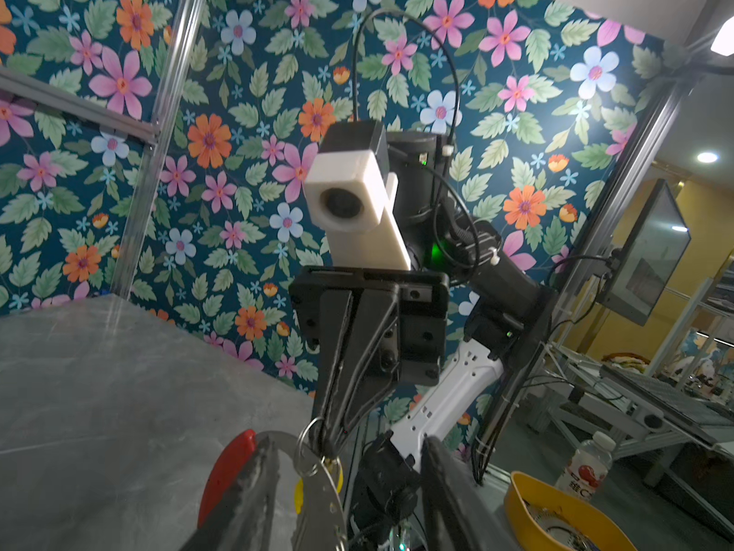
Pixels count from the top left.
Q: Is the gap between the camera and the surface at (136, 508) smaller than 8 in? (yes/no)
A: No.
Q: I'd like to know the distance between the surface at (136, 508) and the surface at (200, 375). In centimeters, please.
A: 27.6 cm.
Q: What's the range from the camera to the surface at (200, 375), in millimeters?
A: 629 mm.
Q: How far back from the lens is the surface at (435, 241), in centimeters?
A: 29.1 cm.
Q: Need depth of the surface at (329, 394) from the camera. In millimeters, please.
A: 146 mm.
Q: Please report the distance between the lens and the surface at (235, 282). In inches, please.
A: 31.0 in.
